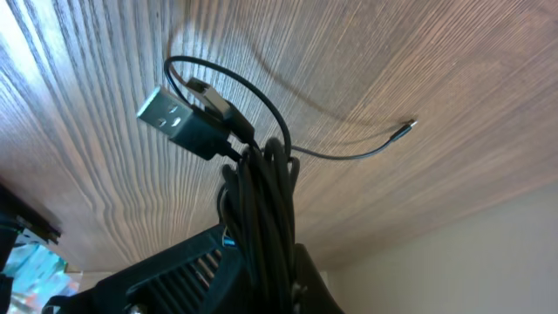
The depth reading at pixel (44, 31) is 17cm.
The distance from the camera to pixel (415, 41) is 19cm.
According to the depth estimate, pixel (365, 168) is 35cm from the camera.
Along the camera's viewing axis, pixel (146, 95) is 22cm out.
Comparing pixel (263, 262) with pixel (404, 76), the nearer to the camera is pixel (263, 262).
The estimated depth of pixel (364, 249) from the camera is 74cm.
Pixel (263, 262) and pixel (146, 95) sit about 19cm from each other.
